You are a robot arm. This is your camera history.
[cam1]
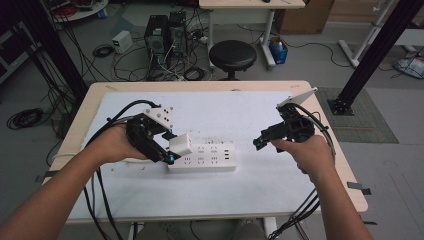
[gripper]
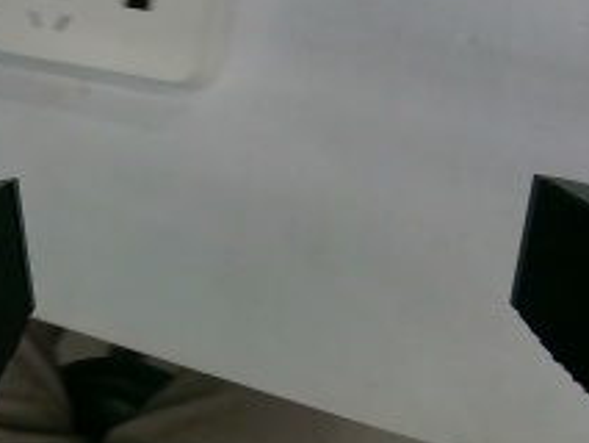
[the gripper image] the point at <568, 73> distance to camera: 0.239 m
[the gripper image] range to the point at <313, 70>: 0.256 m
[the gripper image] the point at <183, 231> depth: 0.278 m
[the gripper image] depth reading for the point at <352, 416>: 0.276 m
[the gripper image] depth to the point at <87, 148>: 0.281 m
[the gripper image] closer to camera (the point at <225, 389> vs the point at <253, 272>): the point at <253, 272>
